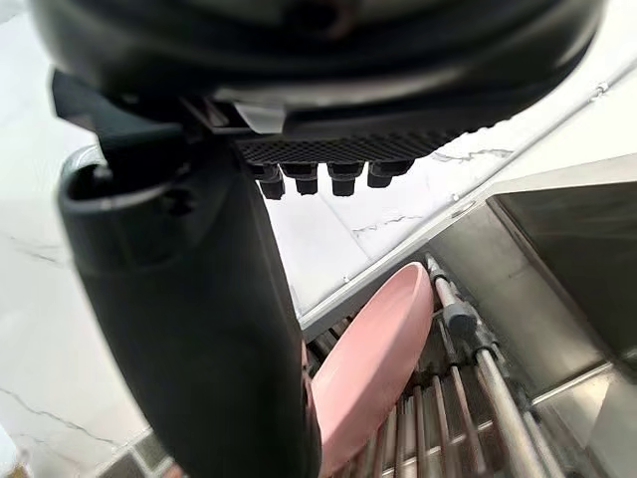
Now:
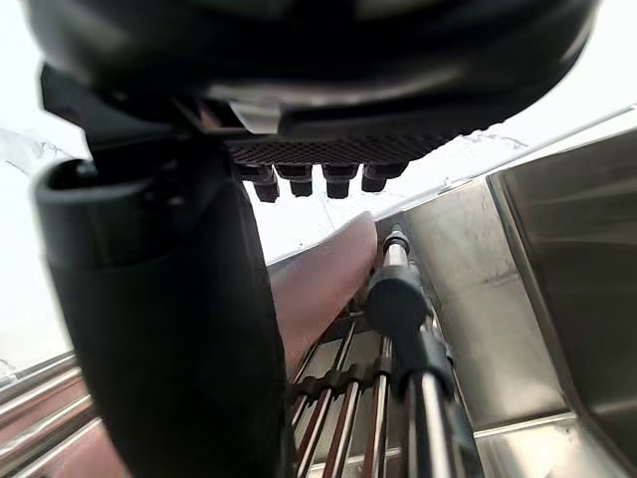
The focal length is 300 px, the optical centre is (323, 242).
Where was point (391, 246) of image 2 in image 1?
[435, 278]
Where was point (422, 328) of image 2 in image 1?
[471, 327]
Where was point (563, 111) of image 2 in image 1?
[536, 116]
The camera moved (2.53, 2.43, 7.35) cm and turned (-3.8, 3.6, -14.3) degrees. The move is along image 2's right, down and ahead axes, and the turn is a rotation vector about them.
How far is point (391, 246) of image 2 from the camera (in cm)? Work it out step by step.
Match in image 1: (435, 278)
Lens distortion: small
With the camera's turn undone = (435, 278) rotated by (3.8, -3.6, 14.3) degrees = (404, 281)
Shift in y = 281 - 246 = 35 px
Pixels from centre = 281 - 242 = 39 px
Depth = (focal length · move down - pixels from centre · move ahead) / shift = (300 · 2.43 - 39 · 7.35) / 35 = (729 - 286.65) / 35 = 442.35 / 35 = 12.6 cm
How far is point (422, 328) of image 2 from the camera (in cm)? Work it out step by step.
Match in image 1: (471, 327)
Lens distortion: small
With the camera's turn undone = (471, 327) rotated by (3.8, -3.6, 14.3) degrees = (424, 334)
Shift in y = 334 - 328 = 6 px, too small to triangulate
Depth by eye ≈ 8.2 cm
